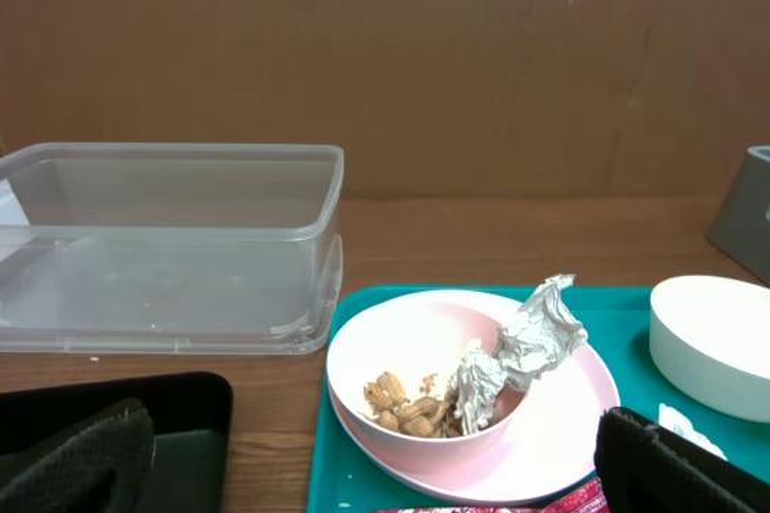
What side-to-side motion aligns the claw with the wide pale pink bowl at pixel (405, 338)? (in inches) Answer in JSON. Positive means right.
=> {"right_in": 0.8}
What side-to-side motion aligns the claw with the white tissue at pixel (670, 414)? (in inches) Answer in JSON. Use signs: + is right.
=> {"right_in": 7.1}
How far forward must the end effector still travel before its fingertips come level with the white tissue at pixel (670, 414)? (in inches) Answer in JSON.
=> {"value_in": 5.6}
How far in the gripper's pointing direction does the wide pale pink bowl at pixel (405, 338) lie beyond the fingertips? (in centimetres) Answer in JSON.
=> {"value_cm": 20.2}
